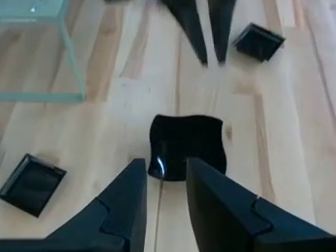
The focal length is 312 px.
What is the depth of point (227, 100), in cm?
43.8
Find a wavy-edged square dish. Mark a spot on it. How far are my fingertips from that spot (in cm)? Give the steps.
Where the fingertips would meet: pixel (173, 174), depth ≈ 10.9 cm
Wavy-edged square dish: pixel (188, 147), depth ≈ 37.2 cm
Ahead = object depth − fingertip depth = 37.2 − 10.9 = 26.3 cm
Right of the fingertips ≈ 4.4 cm
Down from the fingertips ≈ 1.2 cm
Total distance = √(ahead² + right² + down²) = √(26.3² + 4.4² + 1.2²) = 26.7 cm
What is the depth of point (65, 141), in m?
0.416
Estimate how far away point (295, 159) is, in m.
0.382
